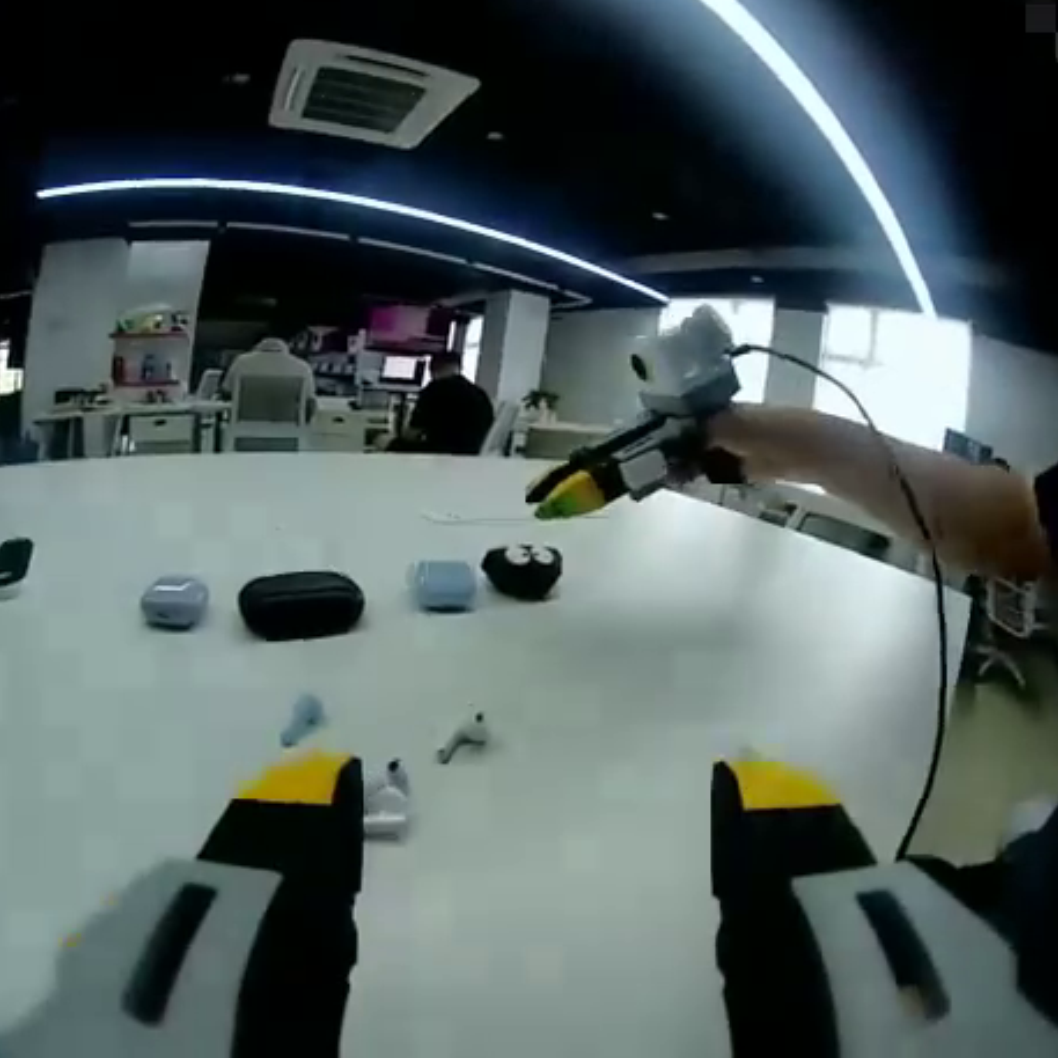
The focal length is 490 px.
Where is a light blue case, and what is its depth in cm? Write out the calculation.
Position in the image: (443, 584)
Endpoints: (410, 586), (478, 586)
Apparent span = 478 - 410 = 68 px
True span ≈ 5.2 cm
Depth = focal length * true span / apparent span = 490 * 5.2 / 68 = 37.5 cm
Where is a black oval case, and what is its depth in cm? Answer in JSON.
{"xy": [299, 607], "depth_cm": 29.3}
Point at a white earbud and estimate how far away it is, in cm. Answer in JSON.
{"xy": [464, 739], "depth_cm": 22.6}
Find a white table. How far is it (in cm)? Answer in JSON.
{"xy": [711, 640], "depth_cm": 38.2}
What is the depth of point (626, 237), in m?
4.03
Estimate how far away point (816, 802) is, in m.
0.08
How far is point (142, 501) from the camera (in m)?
0.51
